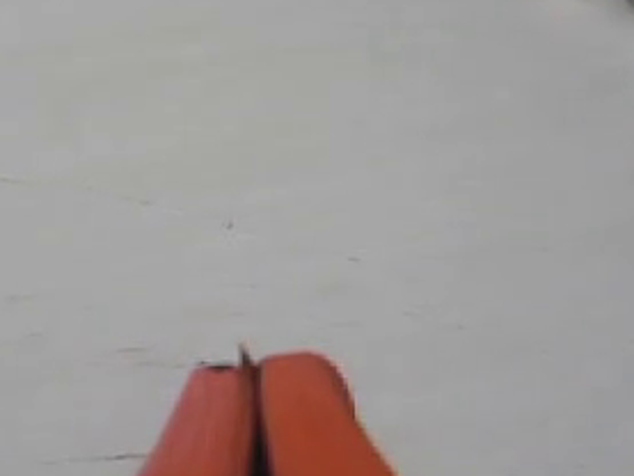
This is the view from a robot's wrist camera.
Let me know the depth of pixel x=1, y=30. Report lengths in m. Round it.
Approx. 0.53 m.
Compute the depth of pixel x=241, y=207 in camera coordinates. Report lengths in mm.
Approx. 418 mm.
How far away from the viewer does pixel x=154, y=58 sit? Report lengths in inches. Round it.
Approx. 20 in.
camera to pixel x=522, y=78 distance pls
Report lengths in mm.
Approx. 473 mm.
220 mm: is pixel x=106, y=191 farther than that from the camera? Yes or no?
Yes.
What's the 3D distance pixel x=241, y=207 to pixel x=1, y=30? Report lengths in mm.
Approx. 187 mm.
